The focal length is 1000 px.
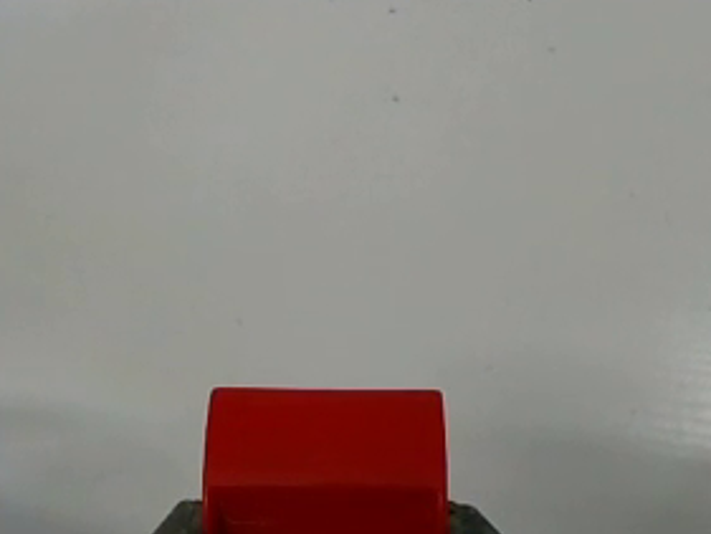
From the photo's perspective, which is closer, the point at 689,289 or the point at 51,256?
the point at 689,289

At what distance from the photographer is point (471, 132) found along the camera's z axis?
14.49 inches

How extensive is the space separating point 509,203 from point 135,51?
0.195 m

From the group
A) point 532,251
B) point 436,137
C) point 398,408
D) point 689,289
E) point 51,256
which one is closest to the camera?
point 398,408

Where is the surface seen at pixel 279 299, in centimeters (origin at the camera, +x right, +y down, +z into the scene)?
(-3.0, 1.4, 39.4)

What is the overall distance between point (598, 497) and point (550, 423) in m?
0.029

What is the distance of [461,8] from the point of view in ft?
1.243

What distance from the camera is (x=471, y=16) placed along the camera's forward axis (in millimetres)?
377

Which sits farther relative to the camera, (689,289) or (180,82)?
(180,82)

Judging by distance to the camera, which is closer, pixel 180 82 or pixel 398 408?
pixel 398 408

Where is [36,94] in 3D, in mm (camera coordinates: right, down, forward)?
(-150, -80, 479)

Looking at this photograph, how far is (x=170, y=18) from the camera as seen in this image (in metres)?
0.446

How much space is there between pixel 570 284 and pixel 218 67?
181 mm

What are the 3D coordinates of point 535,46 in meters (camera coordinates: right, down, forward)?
(0.063, -0.077, 0.362)

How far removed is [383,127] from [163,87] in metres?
0.112

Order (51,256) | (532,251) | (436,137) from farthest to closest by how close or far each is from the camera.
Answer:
1. (51,256)
2. (436,137)
3. (532,251)

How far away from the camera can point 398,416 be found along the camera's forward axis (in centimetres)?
13.1

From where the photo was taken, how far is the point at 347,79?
1.303 ft

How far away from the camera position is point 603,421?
0.326 m

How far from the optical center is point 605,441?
0.325 metres

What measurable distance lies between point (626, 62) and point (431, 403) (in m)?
0.244

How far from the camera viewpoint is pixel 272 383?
0.389 m

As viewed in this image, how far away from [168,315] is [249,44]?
117 mm
